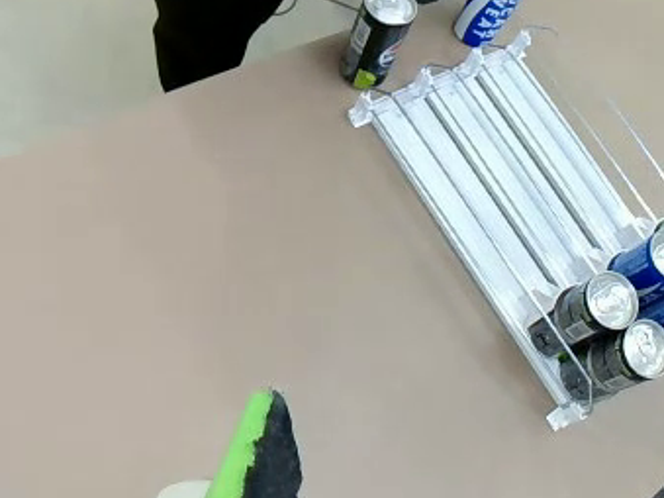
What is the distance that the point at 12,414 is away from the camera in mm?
553

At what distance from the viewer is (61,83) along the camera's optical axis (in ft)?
5.309

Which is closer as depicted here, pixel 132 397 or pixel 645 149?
pixel 132 397

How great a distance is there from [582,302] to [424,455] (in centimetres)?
19.6

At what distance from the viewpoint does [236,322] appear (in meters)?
0.621

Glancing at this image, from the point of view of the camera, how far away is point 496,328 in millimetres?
673

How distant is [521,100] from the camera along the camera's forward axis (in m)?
0.768

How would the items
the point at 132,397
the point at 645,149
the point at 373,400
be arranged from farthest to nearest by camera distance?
1. the point at 645,149
2. the point at 373,400
3. the point at 132,397

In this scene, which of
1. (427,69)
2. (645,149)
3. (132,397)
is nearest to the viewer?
(132,397)

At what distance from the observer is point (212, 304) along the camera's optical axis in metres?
0.623

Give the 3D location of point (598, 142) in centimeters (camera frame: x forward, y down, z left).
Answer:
(78.2, -12.4, -31.0)

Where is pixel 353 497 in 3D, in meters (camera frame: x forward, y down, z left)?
(0.590, 0.214, -0.014)

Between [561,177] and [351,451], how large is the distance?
37.4cm

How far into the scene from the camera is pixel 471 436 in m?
0.630

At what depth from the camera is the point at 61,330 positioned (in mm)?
586

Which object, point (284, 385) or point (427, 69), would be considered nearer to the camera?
point (284, 385)

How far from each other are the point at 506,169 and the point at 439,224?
103 millimetres

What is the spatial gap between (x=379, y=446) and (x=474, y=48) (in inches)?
18.20

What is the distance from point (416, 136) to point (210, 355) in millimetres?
304

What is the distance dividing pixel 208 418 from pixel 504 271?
0.317 m

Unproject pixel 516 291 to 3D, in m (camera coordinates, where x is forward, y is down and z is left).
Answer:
(0.683, 0.043, -0.181)

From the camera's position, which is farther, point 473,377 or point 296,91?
point 296,91

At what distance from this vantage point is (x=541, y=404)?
65.5 cm
